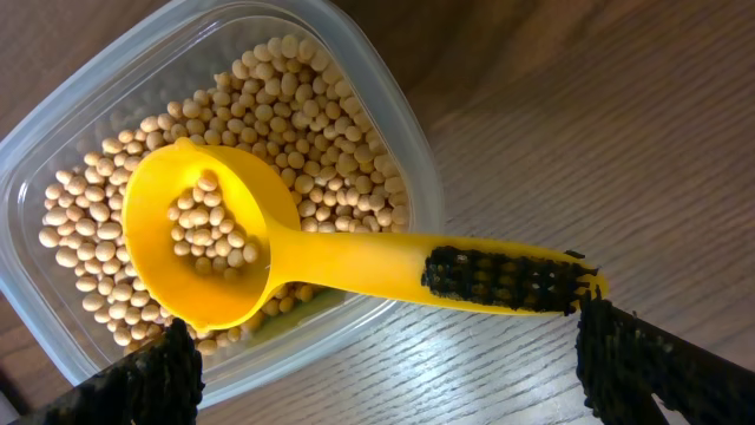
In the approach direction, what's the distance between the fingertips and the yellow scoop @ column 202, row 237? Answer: Around 6.6 cm forward.
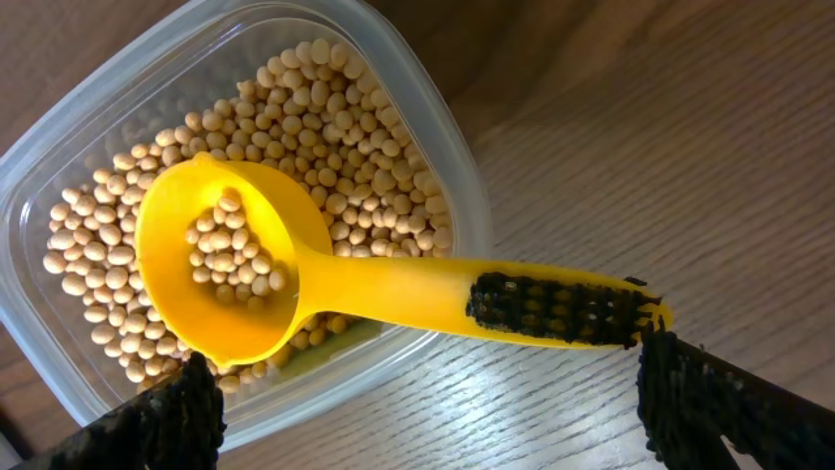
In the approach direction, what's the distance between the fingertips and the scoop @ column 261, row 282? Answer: Around 5.9 cm forward.
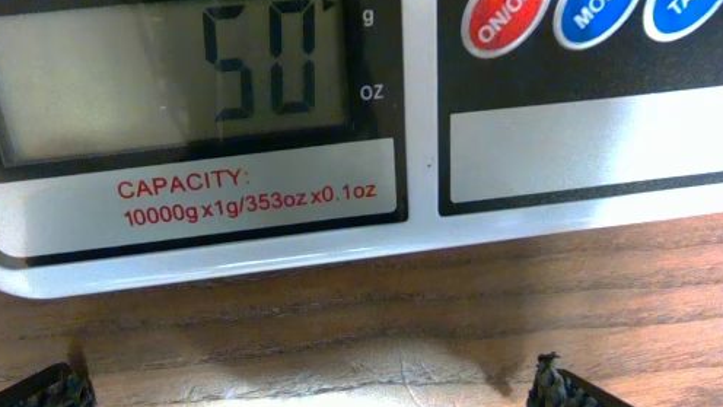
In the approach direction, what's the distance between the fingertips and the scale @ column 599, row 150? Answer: Around 0.7 cm forward.
